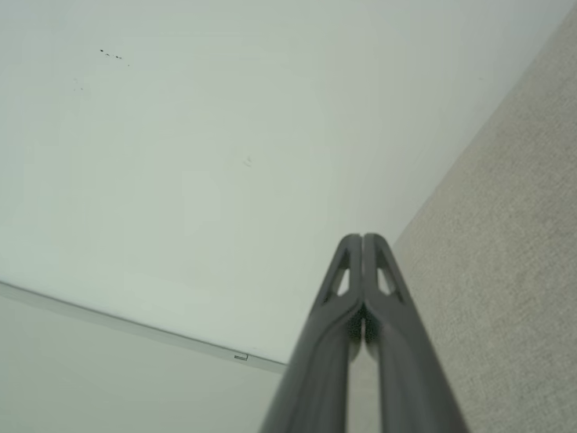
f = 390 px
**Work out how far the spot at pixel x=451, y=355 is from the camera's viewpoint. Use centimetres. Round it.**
Its depth is about 27 centimetres.

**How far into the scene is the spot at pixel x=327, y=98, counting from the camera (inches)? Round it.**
Estimated at 24 inches.

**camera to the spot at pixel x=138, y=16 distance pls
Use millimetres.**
615 millimetres.

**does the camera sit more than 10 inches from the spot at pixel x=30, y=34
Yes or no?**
yes

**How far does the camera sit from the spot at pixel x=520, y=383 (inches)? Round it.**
It's about 8 inches away.

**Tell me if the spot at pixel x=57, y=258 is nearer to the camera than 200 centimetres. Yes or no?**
yes

